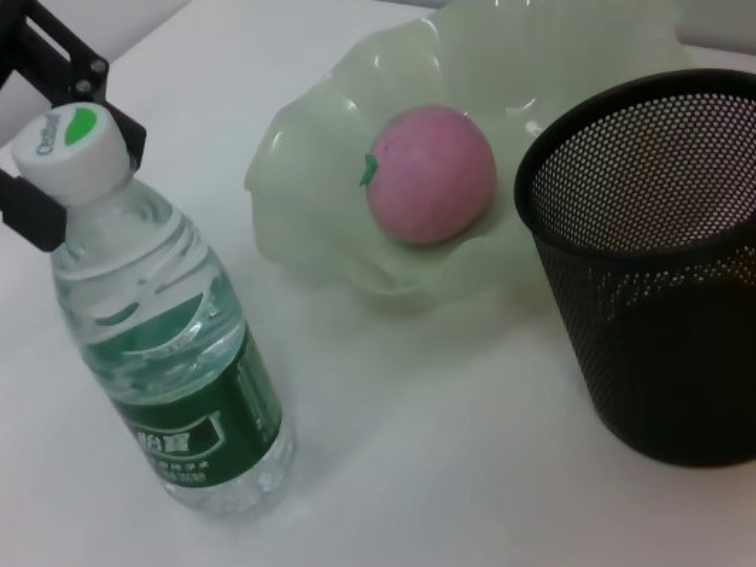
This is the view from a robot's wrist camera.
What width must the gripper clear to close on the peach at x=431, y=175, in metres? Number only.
0.056
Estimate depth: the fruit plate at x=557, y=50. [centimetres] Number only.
44.1
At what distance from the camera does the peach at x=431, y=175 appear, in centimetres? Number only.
38.9
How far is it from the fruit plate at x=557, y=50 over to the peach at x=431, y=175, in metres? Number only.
0.113
